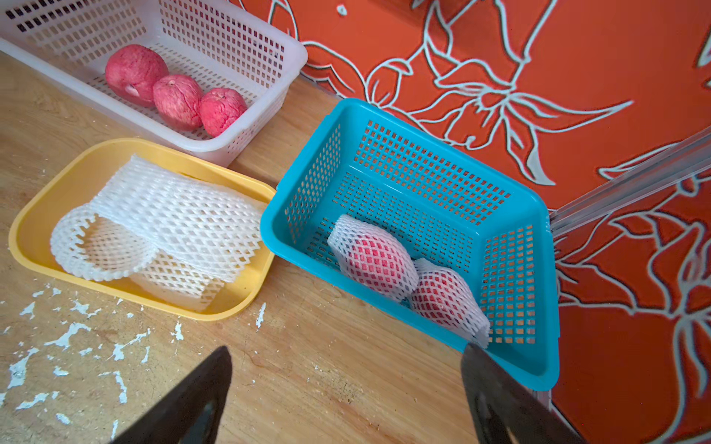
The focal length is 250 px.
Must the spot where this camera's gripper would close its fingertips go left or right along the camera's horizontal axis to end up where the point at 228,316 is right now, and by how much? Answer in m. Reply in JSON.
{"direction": "left", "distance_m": 0.120}

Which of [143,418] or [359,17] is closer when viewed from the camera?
[143,418]

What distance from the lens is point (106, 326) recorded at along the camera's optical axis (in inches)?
10.74

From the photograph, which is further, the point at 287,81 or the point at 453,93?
the point at 453,93

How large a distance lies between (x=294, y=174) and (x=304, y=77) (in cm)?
37.5

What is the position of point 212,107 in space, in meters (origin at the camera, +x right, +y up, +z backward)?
(-0.195, 0.146, -0.358)

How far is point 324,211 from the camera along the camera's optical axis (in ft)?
1.32

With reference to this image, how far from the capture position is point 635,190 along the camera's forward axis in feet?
1.37

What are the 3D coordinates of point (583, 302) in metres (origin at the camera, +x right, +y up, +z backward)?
(0.403, -0.137, -0.425)

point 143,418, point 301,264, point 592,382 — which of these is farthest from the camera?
point 592,382

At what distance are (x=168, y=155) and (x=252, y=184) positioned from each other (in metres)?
0.11

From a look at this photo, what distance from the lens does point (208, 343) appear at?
0.946ft

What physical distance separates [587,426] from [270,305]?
0.46m

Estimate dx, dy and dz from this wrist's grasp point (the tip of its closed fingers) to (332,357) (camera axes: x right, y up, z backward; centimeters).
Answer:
(-2.0, -11.5, -21.7)

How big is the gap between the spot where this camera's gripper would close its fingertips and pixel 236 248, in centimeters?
20.0

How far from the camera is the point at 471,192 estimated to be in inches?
16.02

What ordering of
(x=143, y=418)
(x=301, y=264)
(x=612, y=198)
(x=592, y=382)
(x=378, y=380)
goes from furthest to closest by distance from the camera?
1. (x=612, y=198)
2. (x=592, y=382)
3. (x=378, y=380)
4. (x=301, y=264)
5. (x=143, y=418)

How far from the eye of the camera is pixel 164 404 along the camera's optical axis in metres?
0.07

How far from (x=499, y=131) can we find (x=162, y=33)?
683 millimetres

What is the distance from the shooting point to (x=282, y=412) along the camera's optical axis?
27.6 cm

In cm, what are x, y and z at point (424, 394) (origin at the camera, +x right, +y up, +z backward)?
(9.8, -21.3, -31.9)

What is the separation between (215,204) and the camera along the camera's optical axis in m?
0.25

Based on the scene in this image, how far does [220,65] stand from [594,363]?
788 mm

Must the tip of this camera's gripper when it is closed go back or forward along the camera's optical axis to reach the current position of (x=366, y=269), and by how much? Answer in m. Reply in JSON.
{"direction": "forward", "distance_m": 0.206}

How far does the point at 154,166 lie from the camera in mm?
239

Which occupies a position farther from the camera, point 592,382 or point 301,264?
point 592,382

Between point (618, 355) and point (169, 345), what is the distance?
0.59 metres
